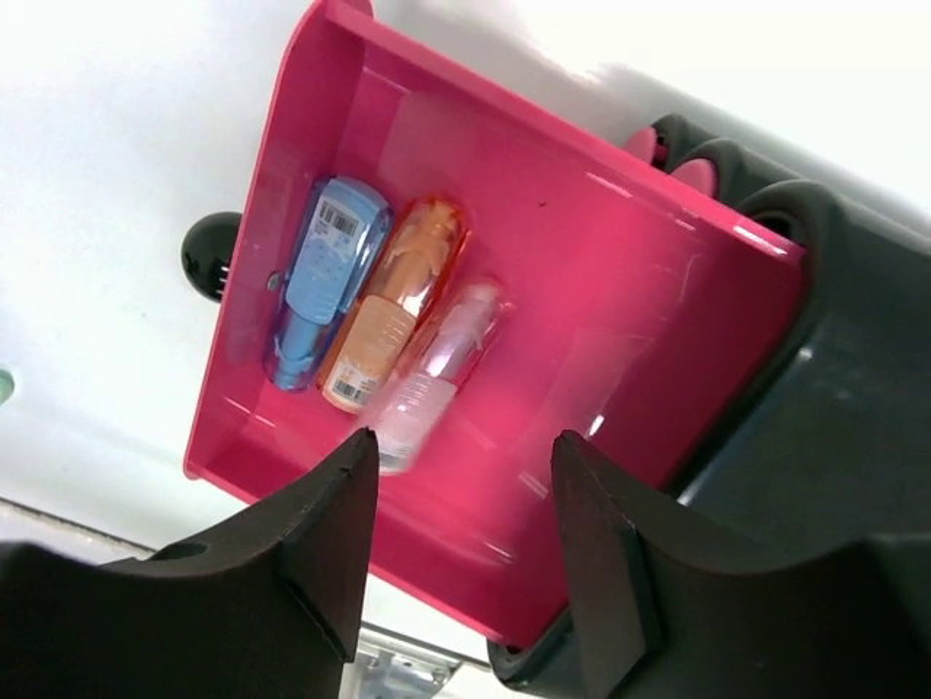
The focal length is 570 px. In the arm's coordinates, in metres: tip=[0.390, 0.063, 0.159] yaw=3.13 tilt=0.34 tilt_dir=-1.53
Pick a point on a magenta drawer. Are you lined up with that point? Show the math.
Magenta drawer: pixel (655, 297)
Spot straight below the gripper: (469, 345)
Error right in the picture ≈ 0.058 m
Error up in the picture ≈ 0.022 m
Picture right, in the arm's axes = (cos(yaw), sin(yaw)) = (cos(3.13), sin(3.13)) = (-1.000, 0.012)
Picture up, in the arm's axes = (-sin(yaw), cos(yaw)) = (-0.012, -1.000)
Move = error right × picture right + error up × picture up = 0.058 × (-1.000, 0.012) + 0.022 × (-0.012, -1.000) = (-0.058, -0.021) m
Goal = tip + move = (0.390, 0.063) + (-0.058, -0.021) = (0.332, 0.042) m
Distance to move = √((-0.058)² + (-0.021)²) = 0.062 m
Lined up (within 0.02 m)? 0.062 ≥ 0.02, so no
